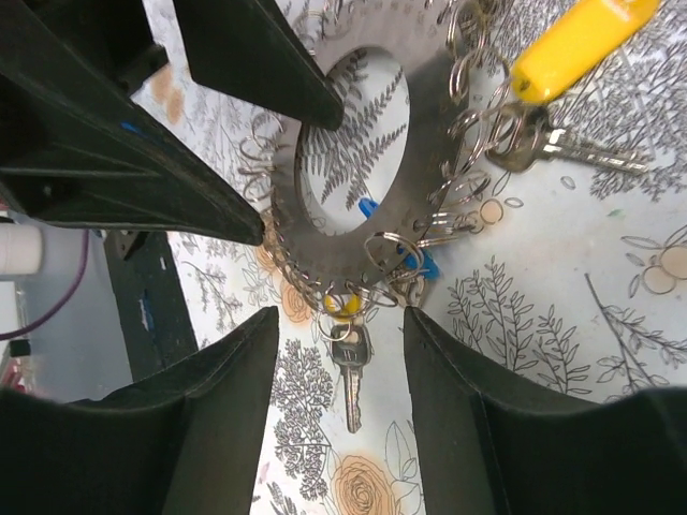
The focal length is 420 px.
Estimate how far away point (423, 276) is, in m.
0.174
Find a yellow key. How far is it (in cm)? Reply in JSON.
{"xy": [595, 27], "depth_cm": 13.6}
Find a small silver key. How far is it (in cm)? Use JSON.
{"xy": [351, 353], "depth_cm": 20.8}
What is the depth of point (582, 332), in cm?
14.0
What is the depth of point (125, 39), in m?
0.176
